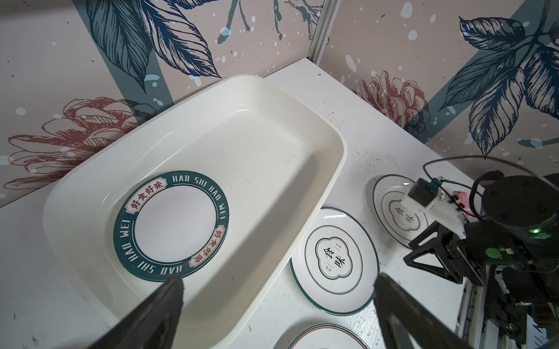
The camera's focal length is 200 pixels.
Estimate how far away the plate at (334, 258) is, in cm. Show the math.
Real span ~ 17.3 cm
Edge pixels: (315, 305), (362, 227)
Span in the image = sqrt((362 - 315)**2 + (305 - 227)**2) = 91 px
Distance from the camera = focal length * real span / span in the image = 200 * 17.3 / 91 = 38.0 cm
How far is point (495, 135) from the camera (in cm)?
54.7
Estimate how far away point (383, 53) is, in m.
0.623
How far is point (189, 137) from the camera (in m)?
0.439
